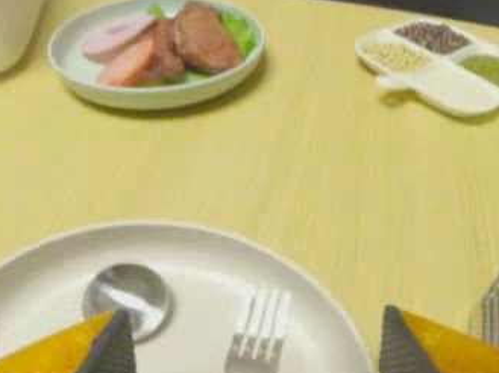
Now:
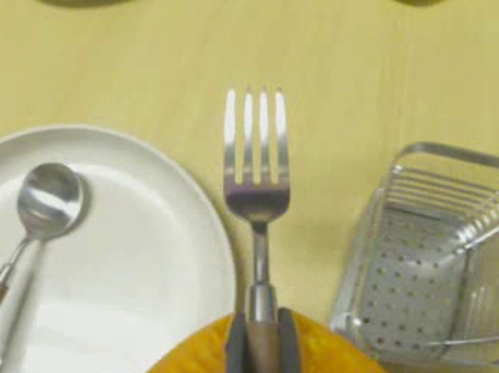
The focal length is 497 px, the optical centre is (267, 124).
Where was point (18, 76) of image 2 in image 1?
[75, 177]
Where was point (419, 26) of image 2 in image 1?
[479, 141]
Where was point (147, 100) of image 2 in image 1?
[227, 208]
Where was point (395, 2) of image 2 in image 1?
[452, 122]
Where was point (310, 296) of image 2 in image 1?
out of view
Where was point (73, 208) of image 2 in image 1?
[157, 311]
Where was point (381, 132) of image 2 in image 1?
[471, 234]
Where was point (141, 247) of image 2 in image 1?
[242, 358]
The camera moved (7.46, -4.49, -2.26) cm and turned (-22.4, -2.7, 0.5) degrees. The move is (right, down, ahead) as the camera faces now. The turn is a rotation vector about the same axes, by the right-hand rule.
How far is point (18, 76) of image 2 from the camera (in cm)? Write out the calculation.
In image 1: (75, 177)
Lens distortion: too large to triangulate
Estimated depth ≈ 36.0 cm
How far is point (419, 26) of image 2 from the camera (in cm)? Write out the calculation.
In image 1: (479, 141)
Lens distortion: too large to triangulate
Estimated depth ≈ 38.6 cm
